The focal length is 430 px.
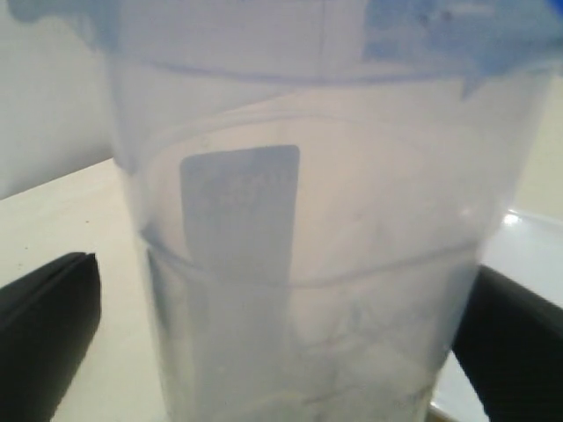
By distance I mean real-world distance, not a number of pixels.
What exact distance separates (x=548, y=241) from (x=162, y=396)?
0.26 metres

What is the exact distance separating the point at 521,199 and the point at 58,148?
1.221 feet

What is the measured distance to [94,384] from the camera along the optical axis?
19.0 centimetres

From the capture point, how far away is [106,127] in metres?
0.38

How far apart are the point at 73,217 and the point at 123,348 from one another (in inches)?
5.26

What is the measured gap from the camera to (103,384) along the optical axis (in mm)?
190

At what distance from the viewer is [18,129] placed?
322mm

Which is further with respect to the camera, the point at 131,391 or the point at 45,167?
the point at 45,167

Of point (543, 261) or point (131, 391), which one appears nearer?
point (131, 391)

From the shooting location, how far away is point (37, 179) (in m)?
0.35

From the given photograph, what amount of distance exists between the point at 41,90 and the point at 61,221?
10.5cm

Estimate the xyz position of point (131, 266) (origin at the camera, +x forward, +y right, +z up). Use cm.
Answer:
(26.0, -8.9, -4.5)

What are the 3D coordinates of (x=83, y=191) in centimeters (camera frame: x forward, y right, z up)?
(33.9, -15.3, 0.0)

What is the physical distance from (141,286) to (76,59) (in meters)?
0.20

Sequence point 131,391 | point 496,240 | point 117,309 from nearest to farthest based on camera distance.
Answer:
1. point 131,391
2. point 117,309
3. point 496,240

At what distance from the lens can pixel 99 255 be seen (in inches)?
10.59

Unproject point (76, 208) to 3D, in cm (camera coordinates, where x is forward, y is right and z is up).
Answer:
(31.6, -14.7, -1.3)

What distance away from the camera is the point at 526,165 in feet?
1.31

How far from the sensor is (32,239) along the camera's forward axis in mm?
282

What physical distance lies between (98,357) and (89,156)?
0.22m

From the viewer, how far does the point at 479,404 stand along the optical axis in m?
0.19

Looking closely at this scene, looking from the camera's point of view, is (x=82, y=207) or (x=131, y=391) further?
(x=82, y=207)

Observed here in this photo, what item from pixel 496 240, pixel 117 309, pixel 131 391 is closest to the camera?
pixel 131 391
